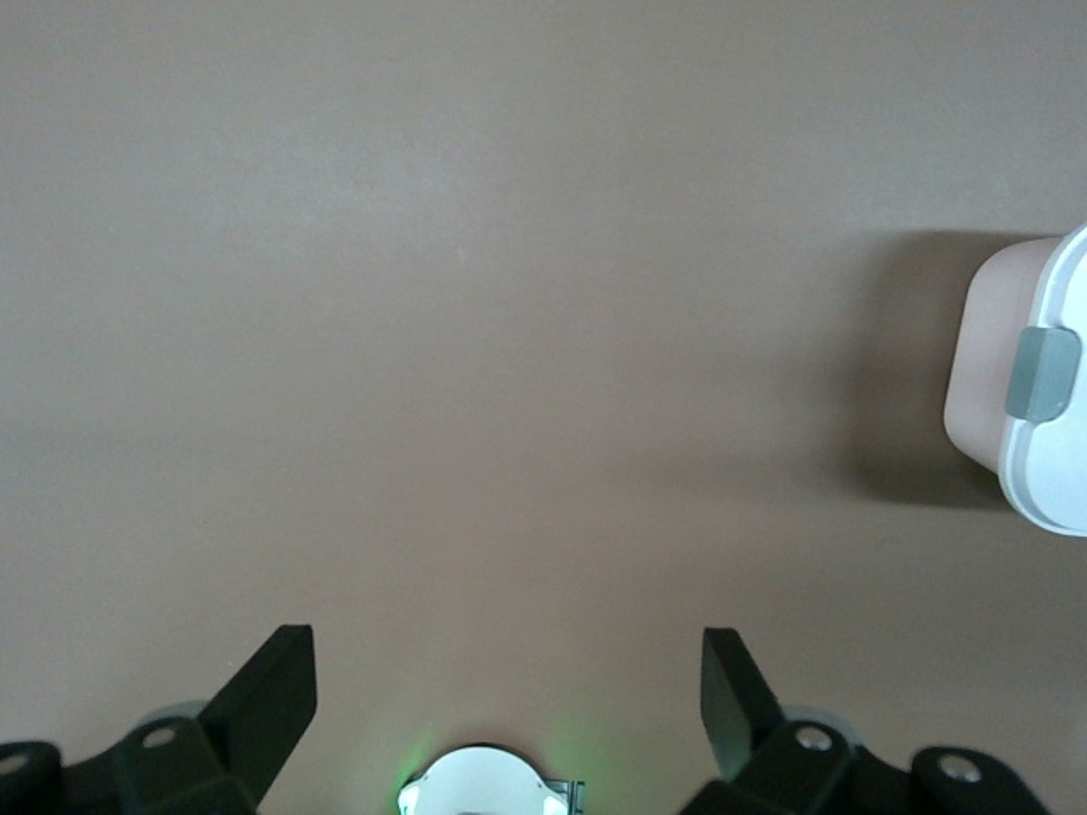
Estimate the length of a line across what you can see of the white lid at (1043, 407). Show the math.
Real size ≈ 18.8 cm
Edges: (1043, 270), (1043, 527)
Apparent size = 527 - 270 = 257 px
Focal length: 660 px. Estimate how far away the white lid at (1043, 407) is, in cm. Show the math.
Depth = focal length · real size / apparent size = 660 · 18.8 / 257 = 48.3 cm
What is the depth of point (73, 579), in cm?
69.7
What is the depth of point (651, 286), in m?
0.60
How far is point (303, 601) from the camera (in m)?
0.69
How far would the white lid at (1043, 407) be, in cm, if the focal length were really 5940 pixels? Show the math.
Depth = focal length · real size / apparent size = 5940 · 18.8 / 257 = 434.5 cm
